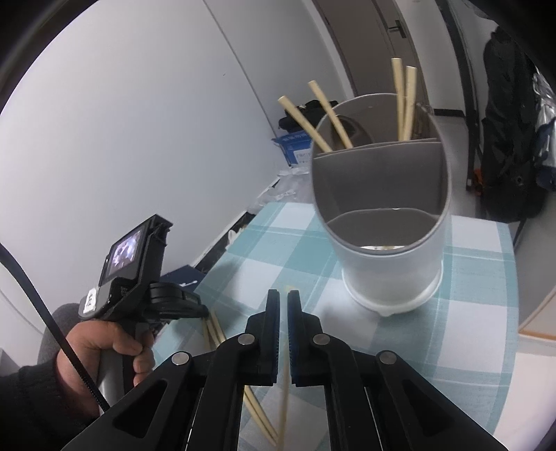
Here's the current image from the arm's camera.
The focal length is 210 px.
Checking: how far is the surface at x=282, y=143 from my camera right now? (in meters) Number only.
1.289
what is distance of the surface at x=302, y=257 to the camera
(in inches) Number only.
11.6
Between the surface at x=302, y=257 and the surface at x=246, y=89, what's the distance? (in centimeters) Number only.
123.1
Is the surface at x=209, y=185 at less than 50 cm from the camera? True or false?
false
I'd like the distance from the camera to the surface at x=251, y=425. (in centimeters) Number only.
15.5
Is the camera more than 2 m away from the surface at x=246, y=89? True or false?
false
